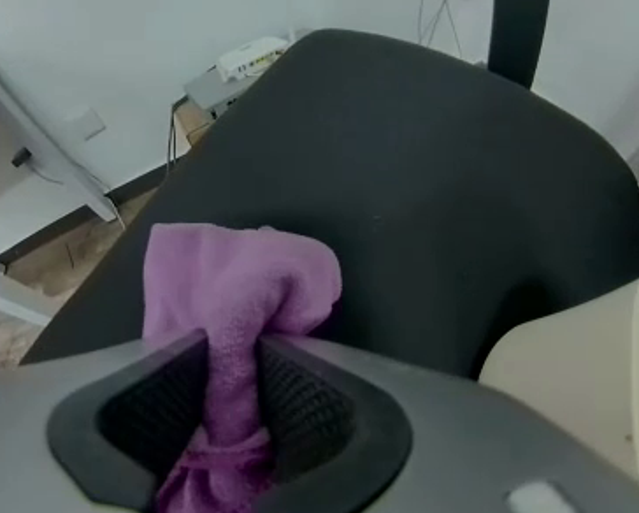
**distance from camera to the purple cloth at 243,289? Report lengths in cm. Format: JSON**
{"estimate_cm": 10.7}

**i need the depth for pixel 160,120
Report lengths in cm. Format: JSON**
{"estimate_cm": 64.0}

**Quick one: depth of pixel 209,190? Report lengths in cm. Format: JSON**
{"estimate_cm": 17.3}

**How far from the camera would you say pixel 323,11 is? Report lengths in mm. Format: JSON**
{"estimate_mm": 587}

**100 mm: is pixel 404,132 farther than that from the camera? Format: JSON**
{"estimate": true}

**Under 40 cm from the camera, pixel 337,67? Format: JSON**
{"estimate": true}

